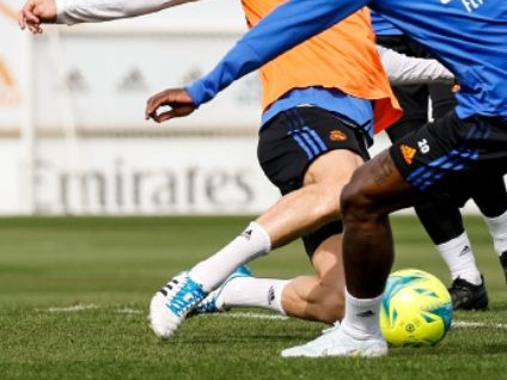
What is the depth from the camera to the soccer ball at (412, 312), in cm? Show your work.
Edges: (416, 268), (416, 346)
True size parallel to the image plane: about 30.6 cm
Size in the image = 346 - 268 = 78 px
Focal length: about 4010 px
Distance from the camera = focal length * true size / size in the image = 4010 * 30.6 / 78 = 1573.2 cm
